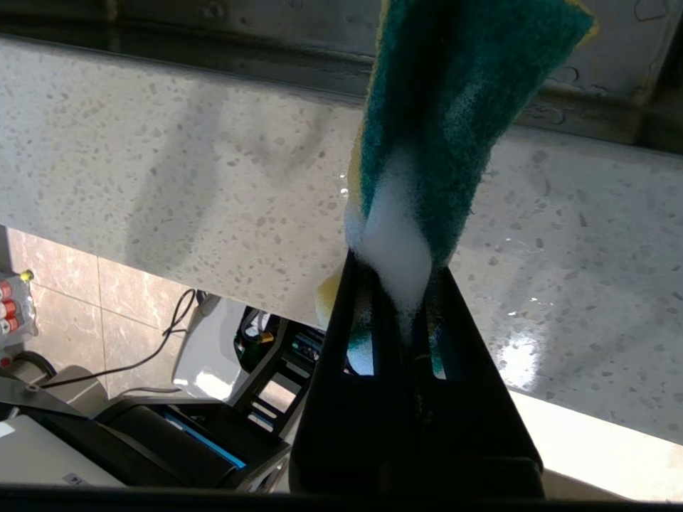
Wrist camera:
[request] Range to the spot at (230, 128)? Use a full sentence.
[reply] The z-distance from the camera to the spot at (230, 128) is 7.7 inches.
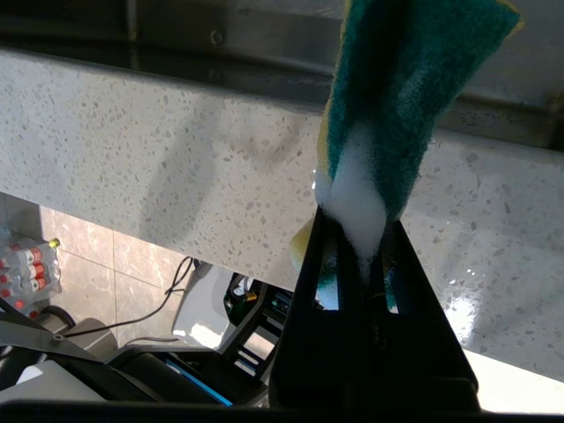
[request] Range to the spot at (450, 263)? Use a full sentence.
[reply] The z-distance from the camera to the spot at (450, 263) is 6.9 inches.
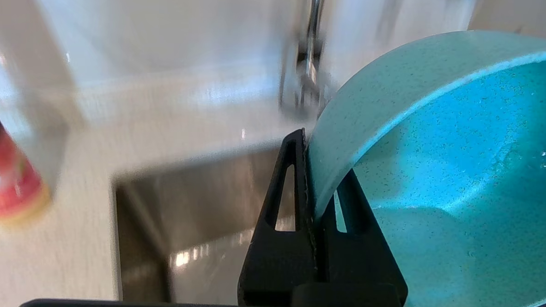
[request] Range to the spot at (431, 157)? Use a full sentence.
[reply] The z-distance from the camera to the spot at (431, 157) is 5.6 inches.
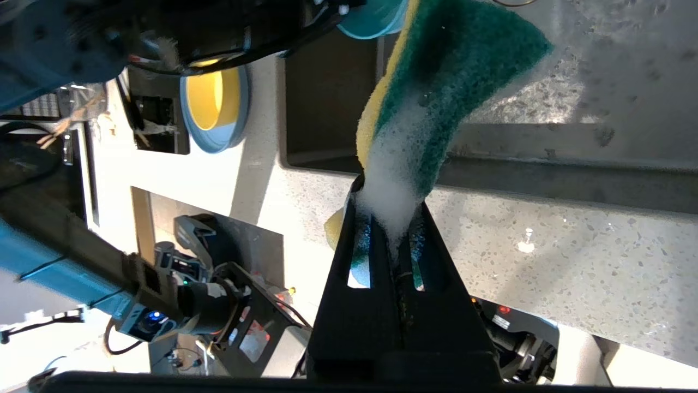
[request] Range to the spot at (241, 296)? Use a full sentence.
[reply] The z-distance from the camera to the spot at (241, 296) is 25.2 inches.
